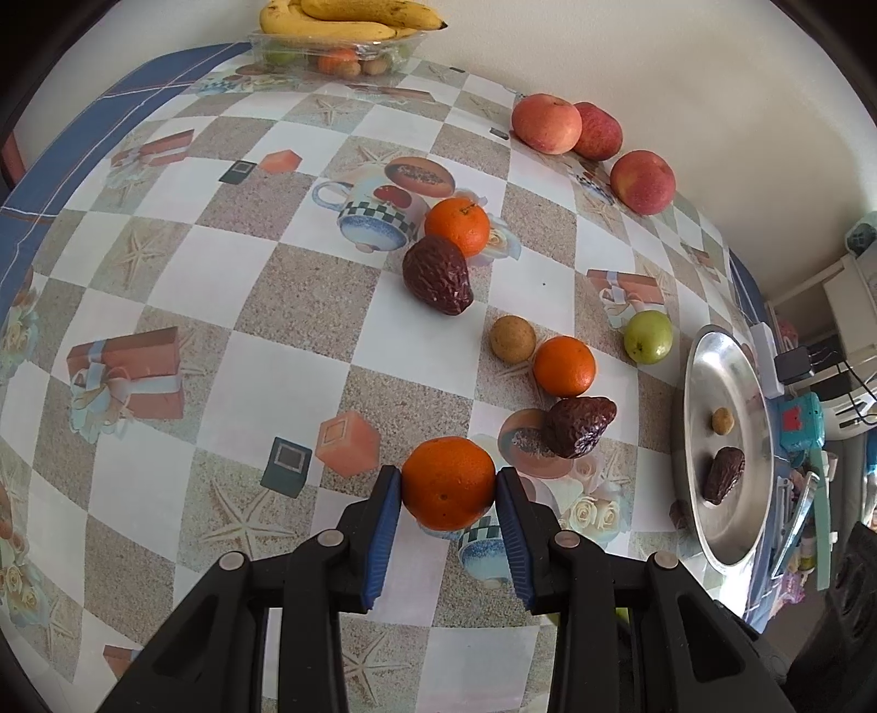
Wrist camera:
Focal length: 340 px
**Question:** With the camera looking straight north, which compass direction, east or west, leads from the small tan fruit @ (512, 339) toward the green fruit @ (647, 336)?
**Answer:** east

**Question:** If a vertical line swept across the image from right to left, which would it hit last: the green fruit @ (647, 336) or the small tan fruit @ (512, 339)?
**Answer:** the small tan fruit

